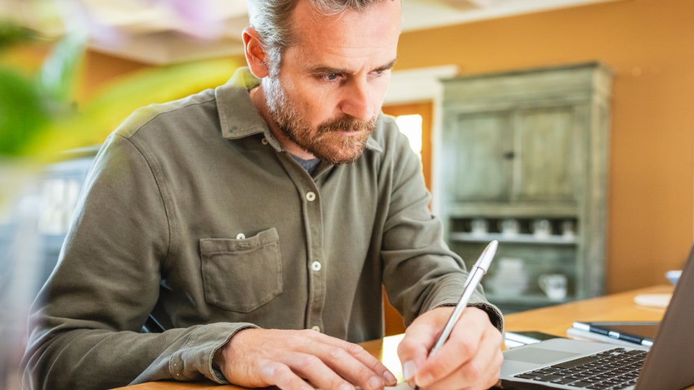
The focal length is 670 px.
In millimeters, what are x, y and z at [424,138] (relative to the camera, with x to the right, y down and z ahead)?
(623, -453, 5408)

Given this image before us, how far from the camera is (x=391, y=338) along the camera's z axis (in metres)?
1.26

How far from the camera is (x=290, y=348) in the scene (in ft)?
2.72

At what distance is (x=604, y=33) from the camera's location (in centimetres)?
458

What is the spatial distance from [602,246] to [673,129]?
34.6 inches

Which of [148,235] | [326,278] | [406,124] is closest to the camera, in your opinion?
[148,235]

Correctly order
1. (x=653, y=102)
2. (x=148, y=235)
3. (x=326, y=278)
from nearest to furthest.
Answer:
1. (x=148, y=235)
2. (x=326, y=278)
3. (x=653, y=102)

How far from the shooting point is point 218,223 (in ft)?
4.14

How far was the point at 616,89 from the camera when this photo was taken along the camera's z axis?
14.9 ft

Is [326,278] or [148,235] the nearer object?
[148,235]

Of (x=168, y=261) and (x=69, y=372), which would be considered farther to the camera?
(x=168, y=261)

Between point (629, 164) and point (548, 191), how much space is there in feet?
1.93

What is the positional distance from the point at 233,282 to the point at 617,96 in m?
3.94

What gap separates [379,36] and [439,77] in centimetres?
393

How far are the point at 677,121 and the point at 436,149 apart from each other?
5.70ft

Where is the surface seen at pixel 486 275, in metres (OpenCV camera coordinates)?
(1.00, 0.58, 4.80)

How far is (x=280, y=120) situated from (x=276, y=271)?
11.5 inches

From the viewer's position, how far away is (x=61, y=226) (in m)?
0.57

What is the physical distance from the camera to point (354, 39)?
113 cm

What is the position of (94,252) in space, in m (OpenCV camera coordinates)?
(-0.40, 0.09, 1.08)

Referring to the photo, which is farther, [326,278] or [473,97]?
[473,97]

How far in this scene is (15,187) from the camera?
0.27m

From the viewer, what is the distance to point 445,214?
4820 mm
